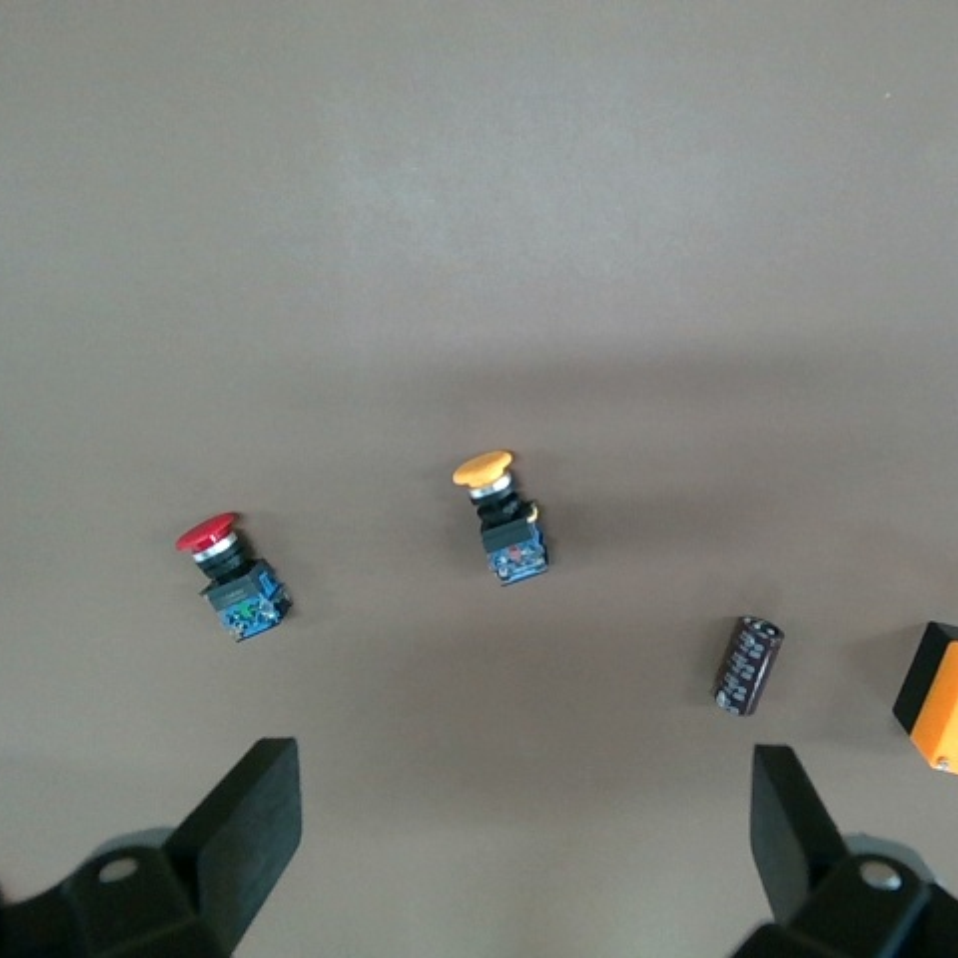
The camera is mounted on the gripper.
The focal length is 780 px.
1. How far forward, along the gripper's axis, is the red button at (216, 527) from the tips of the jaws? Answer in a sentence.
The fingertips would draw level with the red button at (216, 527) after a forward move of 33.0 centimeters.
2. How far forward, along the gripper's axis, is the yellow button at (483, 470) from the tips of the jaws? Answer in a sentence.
The fingertips would draw level with the yellow button at (483, 470) after a forward move of 31.8 centimeters.
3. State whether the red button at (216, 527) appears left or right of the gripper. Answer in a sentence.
To center on the red button at (216, 527), the arm must translate left.
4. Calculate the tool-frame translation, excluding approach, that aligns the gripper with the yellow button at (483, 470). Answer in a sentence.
The sideways and vertical offset from the gripper's axis to the yellow button at (483, 470) is 4.7 centimeters left and 3.1 centimeters up.
